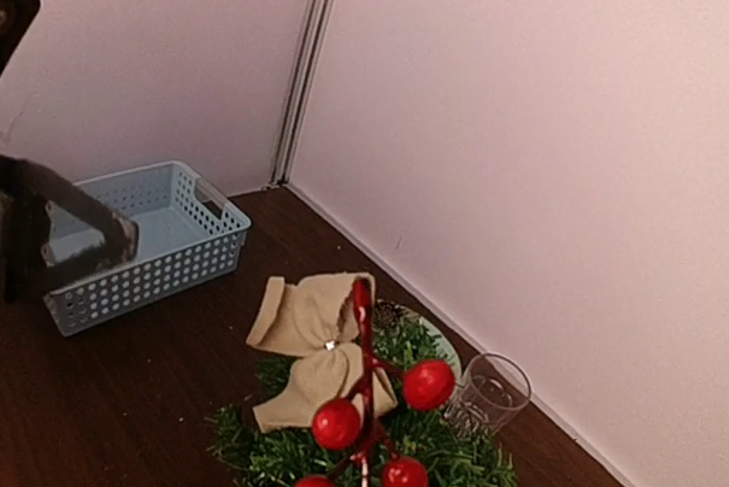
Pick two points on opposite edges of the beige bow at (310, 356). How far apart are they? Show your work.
Real span ≈ 7.8 cm
Edge pixels: (310, 277), (310, 419)
Apparent span = 419 − 277 = 142 px
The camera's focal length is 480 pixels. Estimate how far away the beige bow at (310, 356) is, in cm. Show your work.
Distance = focal length × real span / apparent span = 480 × 7.8 / 142 = 26.4 cm
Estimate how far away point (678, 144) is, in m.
0.445
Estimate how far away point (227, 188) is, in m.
0.894
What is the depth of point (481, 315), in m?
0.710
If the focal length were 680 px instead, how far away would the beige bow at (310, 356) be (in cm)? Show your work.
Distance = focal length × real span / apparent span = 680 × 7.8 / 142 = 37.4 cm
